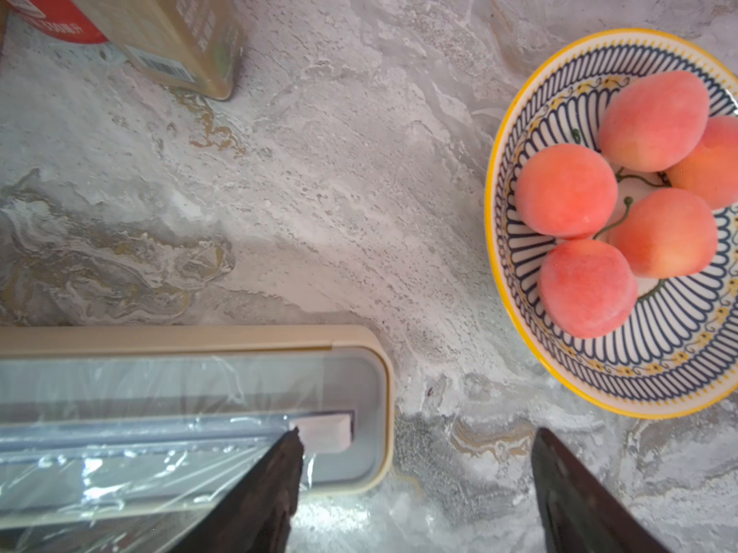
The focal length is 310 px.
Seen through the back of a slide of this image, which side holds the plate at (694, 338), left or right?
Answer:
left
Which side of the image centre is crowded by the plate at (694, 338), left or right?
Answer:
right
